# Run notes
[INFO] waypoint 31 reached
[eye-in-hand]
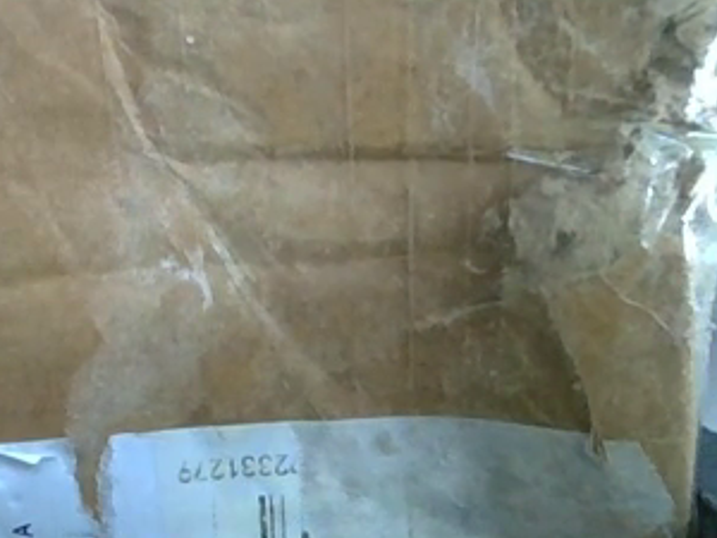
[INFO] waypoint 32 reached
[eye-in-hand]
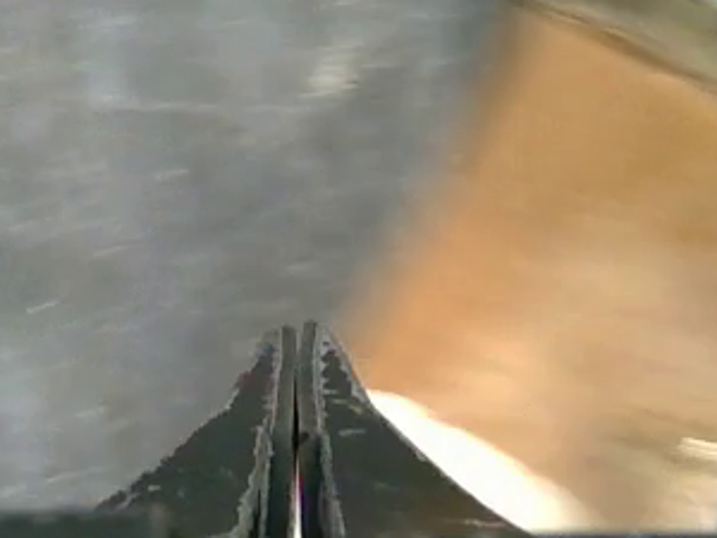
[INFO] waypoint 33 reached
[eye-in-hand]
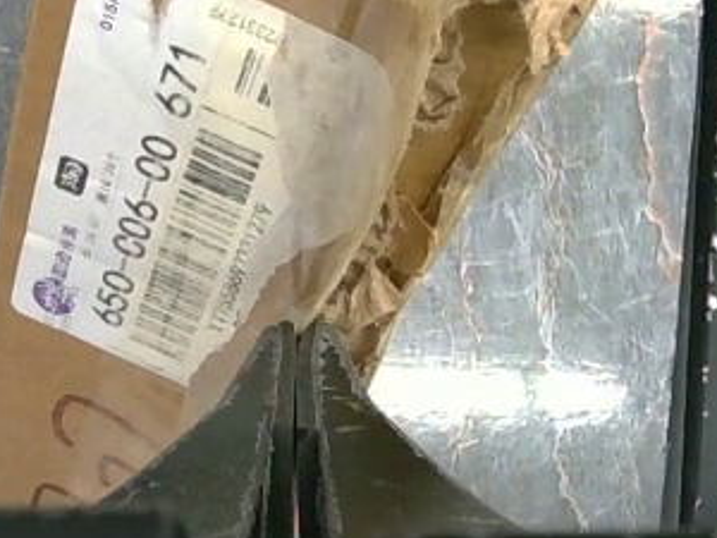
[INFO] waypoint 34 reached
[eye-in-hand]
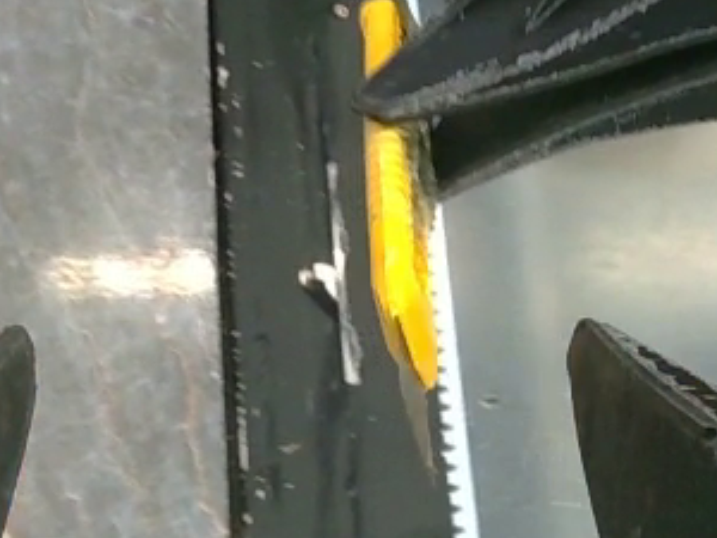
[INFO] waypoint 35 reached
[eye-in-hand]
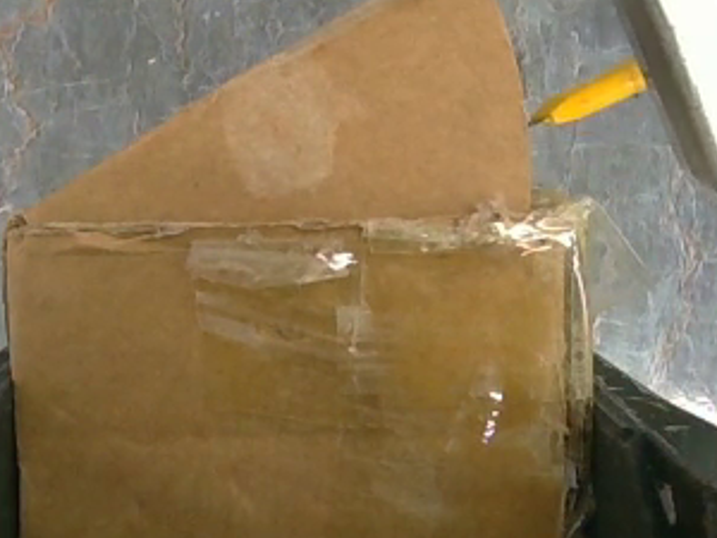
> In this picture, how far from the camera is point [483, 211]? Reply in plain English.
The z-distance from the camera to point [483, 211] is 10.9 cm.
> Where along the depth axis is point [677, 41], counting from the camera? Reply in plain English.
Point [677, 41] is at a depth of 12.9 cm.
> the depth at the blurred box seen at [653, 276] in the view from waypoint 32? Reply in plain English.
The distance from the camera to the blurred box seen at [653, 276] in the view from waypoint 32 is 15.6 cm.
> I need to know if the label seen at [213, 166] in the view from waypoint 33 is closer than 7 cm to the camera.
nope
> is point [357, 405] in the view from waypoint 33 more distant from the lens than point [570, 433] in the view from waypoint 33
nope
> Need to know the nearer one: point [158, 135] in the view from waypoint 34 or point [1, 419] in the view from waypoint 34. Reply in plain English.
When point [158, 135] in the view from waypoint 34 and point [1, 419] in the view from waypoint 34 are compared by distance to the camera, the closer is point [1, 419] in the view from waypoint 34.
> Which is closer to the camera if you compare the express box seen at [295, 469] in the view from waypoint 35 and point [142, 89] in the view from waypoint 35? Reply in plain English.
For the express box seen at [295, 469] in the view from waypoint 35 versus point [142, 89] in the view from waypoint 35, closer to the camera is the express box seen at [295, 469] in the view from waypoint 35.
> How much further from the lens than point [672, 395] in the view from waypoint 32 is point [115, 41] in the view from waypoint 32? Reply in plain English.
Relative to point [672, 395] in the view from waypoint 32, point [115, 41] in the view from waypoint 32 is further back by 15.3 cm.
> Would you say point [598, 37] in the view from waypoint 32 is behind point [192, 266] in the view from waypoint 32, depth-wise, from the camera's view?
nope
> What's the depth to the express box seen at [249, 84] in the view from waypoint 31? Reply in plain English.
The range from the camera to the express box seen at [249, 84] in the view from waypoint 31 is 6.6 cm.
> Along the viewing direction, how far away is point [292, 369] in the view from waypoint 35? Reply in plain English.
The z-distance from the camera to point [292, 369] in the view from waypoint 35 is 10.9 cm.
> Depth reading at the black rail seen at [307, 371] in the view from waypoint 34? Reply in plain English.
The estimated depth of the black rail seen at [307, 371] in the view from waypoint 34 from the camera is 51.1 cm.
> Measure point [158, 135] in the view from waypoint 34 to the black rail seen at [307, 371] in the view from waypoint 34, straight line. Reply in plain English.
A string stretched from point [158, 135] in the view from waypoint 34 to the black rail seen at [307, 371] in the view from waypoint 34 would measure 15.4 cm.
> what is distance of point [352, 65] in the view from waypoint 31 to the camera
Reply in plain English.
The camera sees point [352, 65] in the view from waypoint 31 at a depth of 6.6 cm.
